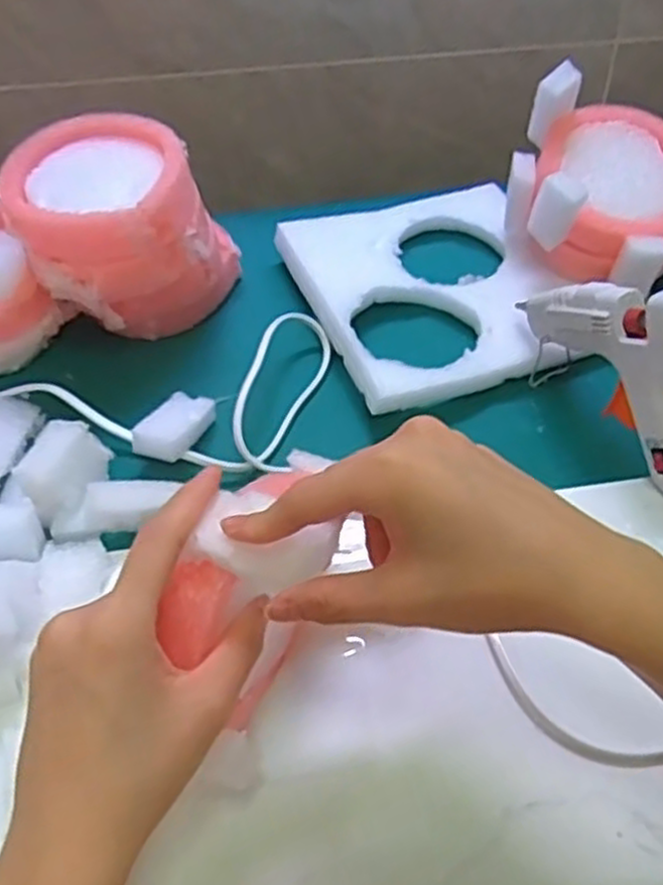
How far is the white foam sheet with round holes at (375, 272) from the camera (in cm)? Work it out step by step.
Endpoints: (322, 326), (565, 282)
True size ≈ 16.3 cm
Size in pixels = √((565 − 322)² + (326 − 282)²) = 247 px
Focal length ≈ 800 px
Distance = focal length × true size / size in pixels = 800 × 16.3 / 247 = 52.8 cm
